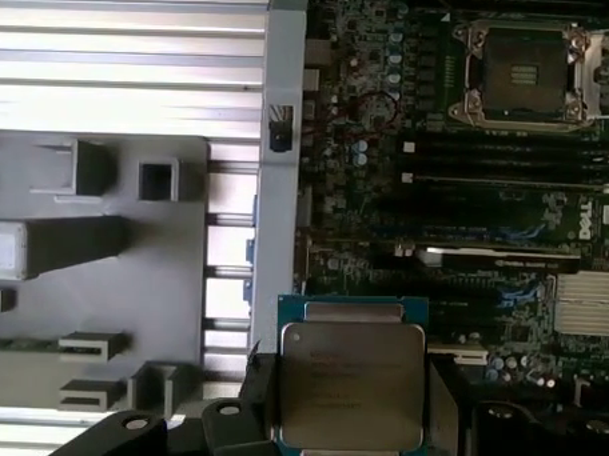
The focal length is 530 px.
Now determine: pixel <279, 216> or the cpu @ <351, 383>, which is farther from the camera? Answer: The farther one is pixel <279, 216>.
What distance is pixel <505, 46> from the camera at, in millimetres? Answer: Roughly 361 mm.
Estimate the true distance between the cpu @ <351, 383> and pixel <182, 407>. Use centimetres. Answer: That's roughly 26.9 cm.
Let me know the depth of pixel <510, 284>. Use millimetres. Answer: Somewhere near 371 mm.
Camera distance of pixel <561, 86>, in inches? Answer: Depth: 14.2 in.
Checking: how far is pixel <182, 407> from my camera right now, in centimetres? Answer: Estimated at 39.1 cm.
